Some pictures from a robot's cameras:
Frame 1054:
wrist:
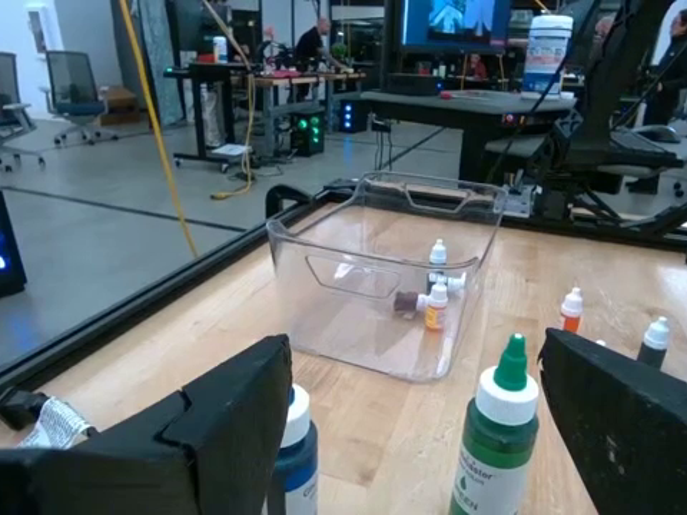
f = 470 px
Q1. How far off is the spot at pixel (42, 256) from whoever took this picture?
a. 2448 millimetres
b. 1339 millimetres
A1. a

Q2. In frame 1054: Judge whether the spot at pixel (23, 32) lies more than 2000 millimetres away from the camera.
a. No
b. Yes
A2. b

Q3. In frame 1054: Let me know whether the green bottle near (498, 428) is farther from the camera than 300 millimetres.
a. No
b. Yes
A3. a

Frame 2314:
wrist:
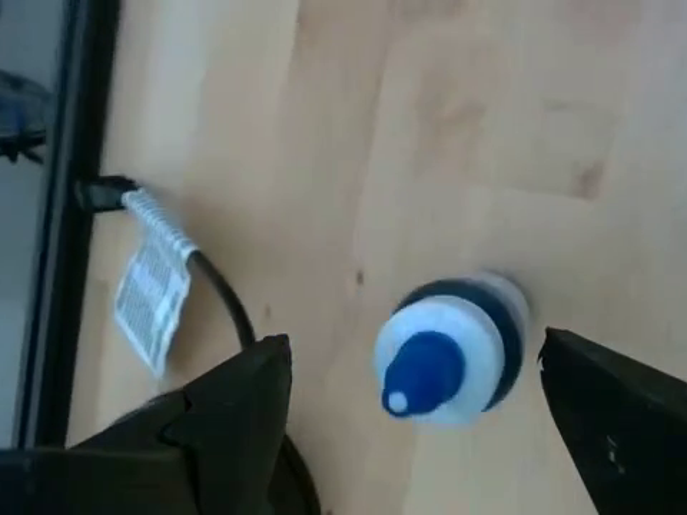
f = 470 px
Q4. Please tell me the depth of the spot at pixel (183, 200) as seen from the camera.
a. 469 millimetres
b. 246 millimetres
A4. b

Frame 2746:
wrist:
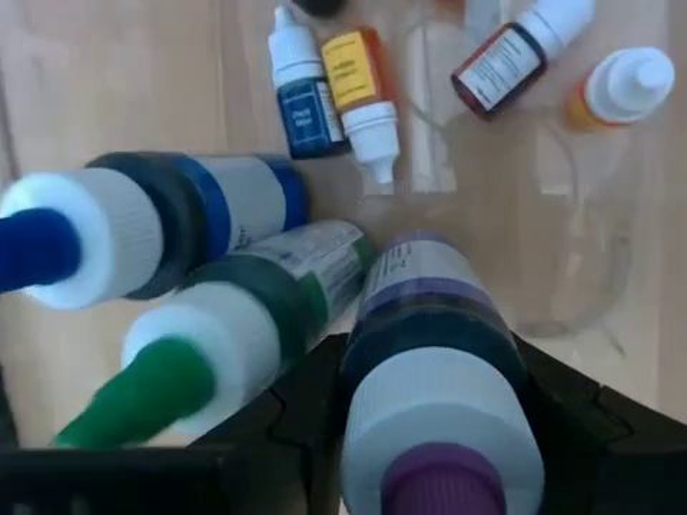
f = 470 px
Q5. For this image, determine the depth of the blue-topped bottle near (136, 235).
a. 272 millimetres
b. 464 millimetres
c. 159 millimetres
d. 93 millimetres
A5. d

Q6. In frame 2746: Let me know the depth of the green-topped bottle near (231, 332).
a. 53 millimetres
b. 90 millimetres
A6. b

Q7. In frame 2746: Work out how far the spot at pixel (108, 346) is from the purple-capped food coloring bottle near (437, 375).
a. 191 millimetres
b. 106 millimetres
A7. a

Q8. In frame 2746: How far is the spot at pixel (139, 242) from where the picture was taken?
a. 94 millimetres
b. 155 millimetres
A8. a

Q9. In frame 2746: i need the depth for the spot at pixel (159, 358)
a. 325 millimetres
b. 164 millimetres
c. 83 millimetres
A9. c

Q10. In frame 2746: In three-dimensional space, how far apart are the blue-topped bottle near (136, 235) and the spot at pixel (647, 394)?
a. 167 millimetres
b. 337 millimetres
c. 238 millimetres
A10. a

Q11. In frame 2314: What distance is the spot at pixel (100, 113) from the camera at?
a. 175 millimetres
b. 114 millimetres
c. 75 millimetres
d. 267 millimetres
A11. d

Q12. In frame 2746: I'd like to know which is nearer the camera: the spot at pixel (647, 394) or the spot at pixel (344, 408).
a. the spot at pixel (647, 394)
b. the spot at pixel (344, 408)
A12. b

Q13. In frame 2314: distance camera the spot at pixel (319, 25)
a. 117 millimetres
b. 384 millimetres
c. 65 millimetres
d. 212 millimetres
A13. d

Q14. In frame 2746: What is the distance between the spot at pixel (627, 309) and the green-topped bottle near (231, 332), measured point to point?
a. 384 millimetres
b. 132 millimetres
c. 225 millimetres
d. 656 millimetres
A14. b

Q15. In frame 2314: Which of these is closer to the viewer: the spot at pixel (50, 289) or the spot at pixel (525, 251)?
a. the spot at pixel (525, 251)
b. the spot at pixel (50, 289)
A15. a

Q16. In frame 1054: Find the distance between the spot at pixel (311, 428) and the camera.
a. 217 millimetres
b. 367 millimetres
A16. a

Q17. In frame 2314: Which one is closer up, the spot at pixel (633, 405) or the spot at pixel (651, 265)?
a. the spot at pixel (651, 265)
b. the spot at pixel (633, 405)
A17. b

